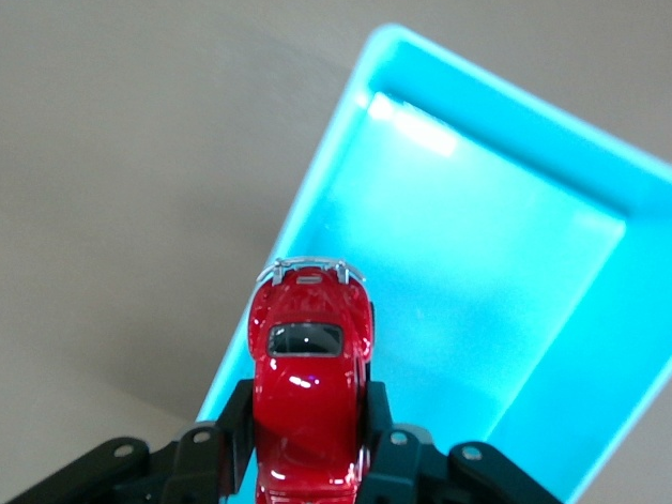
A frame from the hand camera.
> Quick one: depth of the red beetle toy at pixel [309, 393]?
around 13 cm
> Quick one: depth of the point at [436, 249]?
around 34 cm
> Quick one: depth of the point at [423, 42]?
around 20 cm
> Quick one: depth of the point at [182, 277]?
around 35 cm
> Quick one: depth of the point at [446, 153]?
around 32 cm
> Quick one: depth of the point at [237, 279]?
around 35 cm
